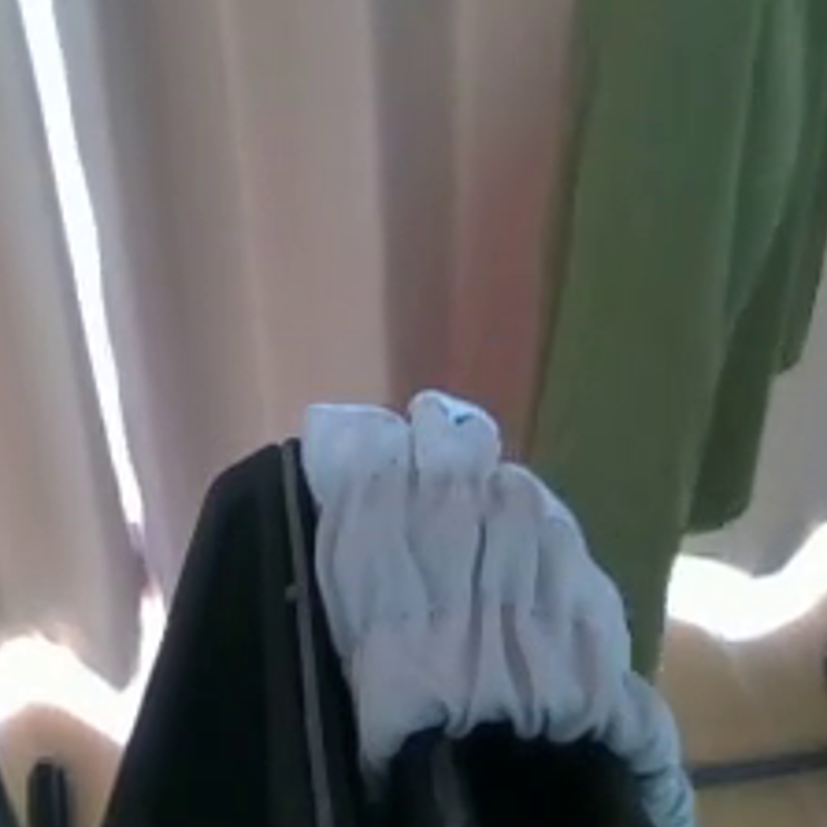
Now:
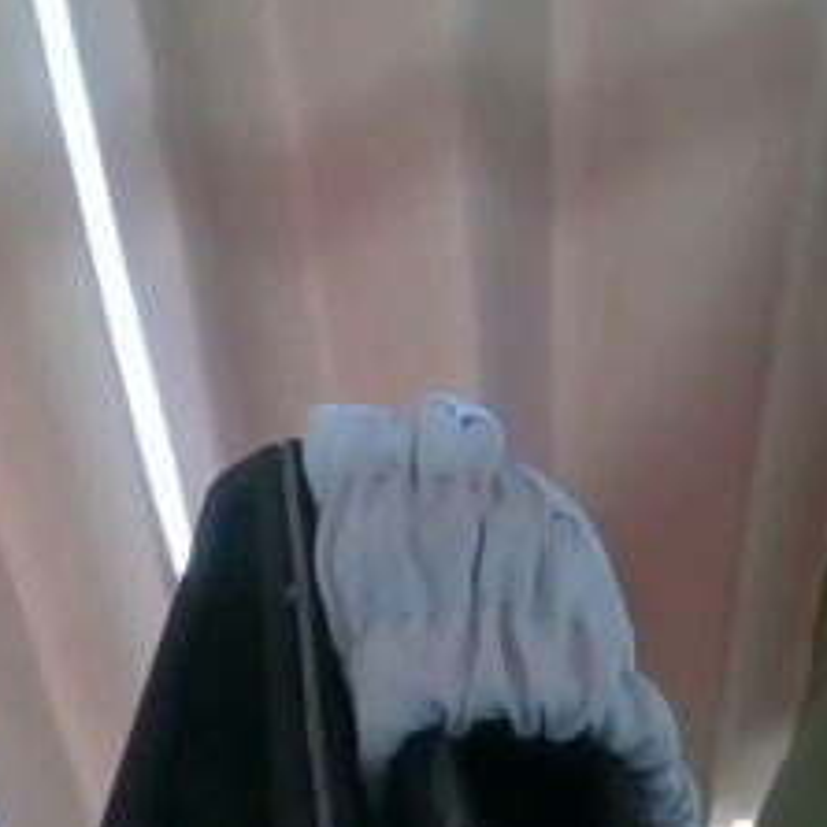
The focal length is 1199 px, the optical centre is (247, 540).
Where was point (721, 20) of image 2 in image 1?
out of view
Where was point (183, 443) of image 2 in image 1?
out of view
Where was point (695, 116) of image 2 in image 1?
out of view
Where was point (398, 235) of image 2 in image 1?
out of view
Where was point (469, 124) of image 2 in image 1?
out of view
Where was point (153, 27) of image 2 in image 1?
out of view
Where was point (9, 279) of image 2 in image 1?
out of view
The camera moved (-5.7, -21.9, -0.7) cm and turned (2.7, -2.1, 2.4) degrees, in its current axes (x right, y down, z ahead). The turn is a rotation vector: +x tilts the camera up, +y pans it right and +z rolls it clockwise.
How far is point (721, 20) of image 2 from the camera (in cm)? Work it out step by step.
Same point in image 1: out of view, so can't triangulate
Depth ≈ 49.3 cm
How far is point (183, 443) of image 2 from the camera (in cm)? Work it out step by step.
Same point in image 1: out of view, so can't triangulate
Depth ≈ 60.3 cm
